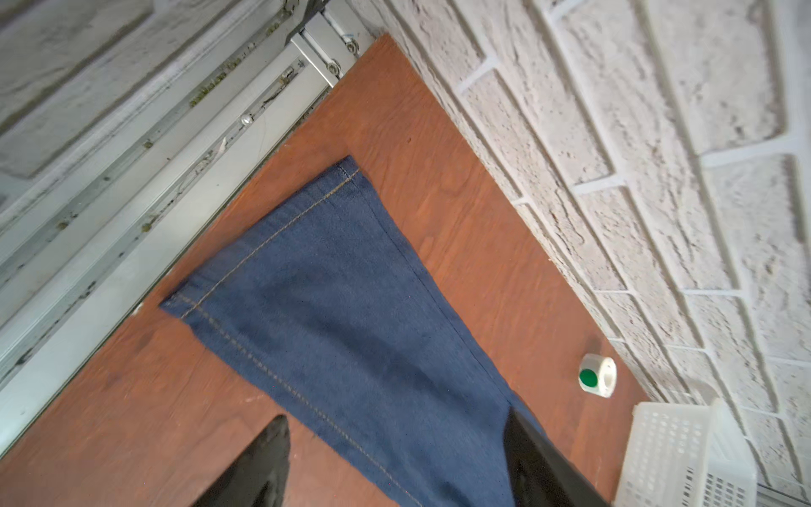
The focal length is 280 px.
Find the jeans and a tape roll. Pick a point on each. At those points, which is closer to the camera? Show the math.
Jeans: pixel (317, 305), depth ~ 22.2 cm
Tape roll: pixel (598, 368), depth ~ 41.0 cm
Comparison: 22.2 < 41.0
Closer to the camera: jeans
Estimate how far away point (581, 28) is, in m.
0.196
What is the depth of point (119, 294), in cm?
18.0
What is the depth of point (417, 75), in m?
0.281
